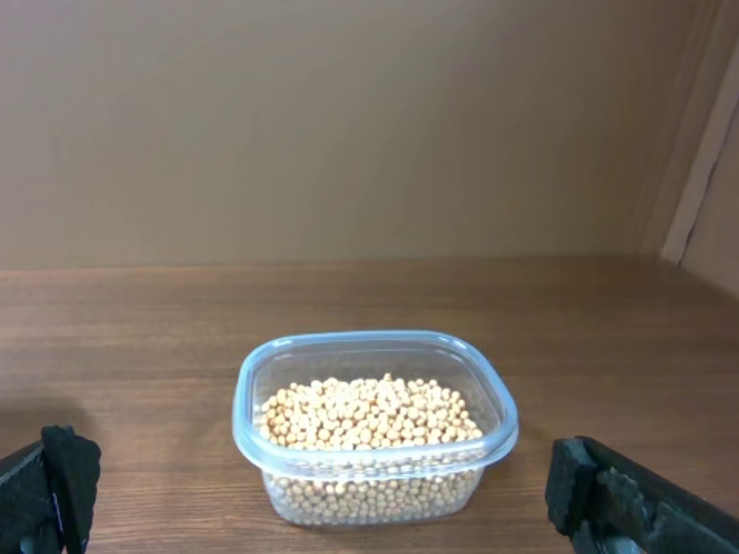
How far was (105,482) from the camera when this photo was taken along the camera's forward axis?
0.306 meters

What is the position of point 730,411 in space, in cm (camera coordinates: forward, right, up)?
(41.9, 28.3, -10.6)

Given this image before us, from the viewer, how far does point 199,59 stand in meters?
0.516

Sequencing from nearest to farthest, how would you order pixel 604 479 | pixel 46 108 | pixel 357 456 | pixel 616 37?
pixel 604 479
pixel 357 456
pixel 46 108
pixel 616 37

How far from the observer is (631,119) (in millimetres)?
637

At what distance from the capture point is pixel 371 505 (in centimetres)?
27.5

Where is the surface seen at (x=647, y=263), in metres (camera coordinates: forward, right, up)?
(0.684, 0.360, 0.017)

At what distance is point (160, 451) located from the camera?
33.4cm

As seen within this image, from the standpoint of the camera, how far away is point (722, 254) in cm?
64.1

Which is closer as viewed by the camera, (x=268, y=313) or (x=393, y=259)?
(x=268, y=313)

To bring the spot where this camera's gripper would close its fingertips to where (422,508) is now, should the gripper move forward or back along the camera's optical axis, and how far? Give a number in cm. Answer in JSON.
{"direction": "forward", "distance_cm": 19.1}

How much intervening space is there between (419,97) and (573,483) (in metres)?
0.546

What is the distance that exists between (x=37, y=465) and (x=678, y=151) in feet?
2.500

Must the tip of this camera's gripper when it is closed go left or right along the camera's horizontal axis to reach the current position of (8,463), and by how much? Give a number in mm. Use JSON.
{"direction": "left", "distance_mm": 43}

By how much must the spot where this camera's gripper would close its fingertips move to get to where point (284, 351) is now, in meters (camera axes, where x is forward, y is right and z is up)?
(0.241, -0.049, -0.016)

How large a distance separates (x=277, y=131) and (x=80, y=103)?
215 millimetres

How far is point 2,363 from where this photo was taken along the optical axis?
1.329 ft

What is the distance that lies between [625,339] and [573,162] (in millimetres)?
246

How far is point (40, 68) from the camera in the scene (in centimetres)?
48.9

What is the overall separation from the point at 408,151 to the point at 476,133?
0.084 m

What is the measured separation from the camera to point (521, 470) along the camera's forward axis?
34.6cm

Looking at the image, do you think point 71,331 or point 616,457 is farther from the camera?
point 71,331

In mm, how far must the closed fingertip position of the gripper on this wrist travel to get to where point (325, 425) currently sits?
212

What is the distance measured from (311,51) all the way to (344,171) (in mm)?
137

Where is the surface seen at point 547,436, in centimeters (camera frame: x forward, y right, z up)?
(37.7, 12.9, -11.6)

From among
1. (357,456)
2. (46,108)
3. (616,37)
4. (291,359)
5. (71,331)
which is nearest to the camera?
(357,456)

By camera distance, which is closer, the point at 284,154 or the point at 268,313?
the point at 268,313
